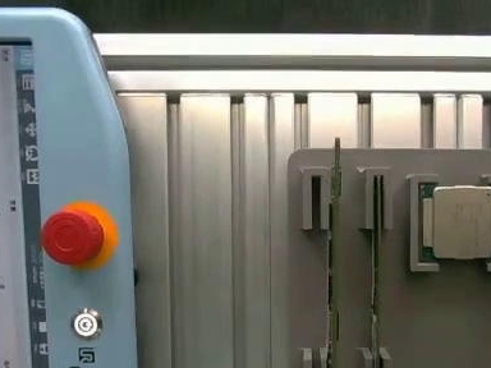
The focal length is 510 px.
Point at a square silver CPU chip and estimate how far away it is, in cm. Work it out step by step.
Pixel: (463, 216)
Edge pixels: (464, 185), (464, 258)
Span in pixels = 258 - 185 = 73 px
Actual span: about 4.3 cm
Depth = focal length * actual span / span in pixels = 510 * 4.3 / 73 = 30.0 cm
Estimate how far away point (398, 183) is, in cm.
31.1
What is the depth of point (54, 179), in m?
0.274
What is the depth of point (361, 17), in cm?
114.8
